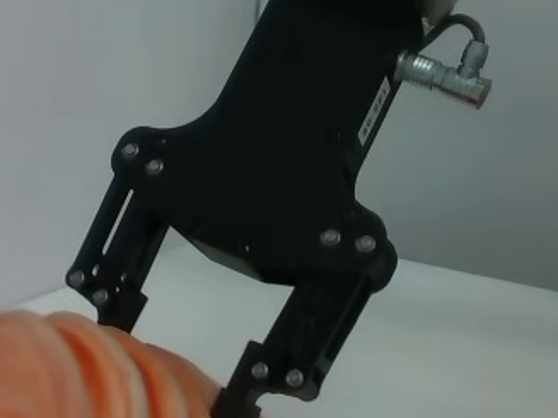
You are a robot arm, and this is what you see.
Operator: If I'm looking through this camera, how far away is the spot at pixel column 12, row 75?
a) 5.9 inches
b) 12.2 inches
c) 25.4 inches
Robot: c
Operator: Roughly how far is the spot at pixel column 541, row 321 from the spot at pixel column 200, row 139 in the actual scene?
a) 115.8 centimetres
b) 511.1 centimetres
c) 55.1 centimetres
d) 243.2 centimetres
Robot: c
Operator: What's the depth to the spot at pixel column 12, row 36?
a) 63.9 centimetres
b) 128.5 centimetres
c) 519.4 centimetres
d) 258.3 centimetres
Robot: a
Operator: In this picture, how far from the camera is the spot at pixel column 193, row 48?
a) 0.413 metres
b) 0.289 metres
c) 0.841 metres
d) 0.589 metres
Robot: c
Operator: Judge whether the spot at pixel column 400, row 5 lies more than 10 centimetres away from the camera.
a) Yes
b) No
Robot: a
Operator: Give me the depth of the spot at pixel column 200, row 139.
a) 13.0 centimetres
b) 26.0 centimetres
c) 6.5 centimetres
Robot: b
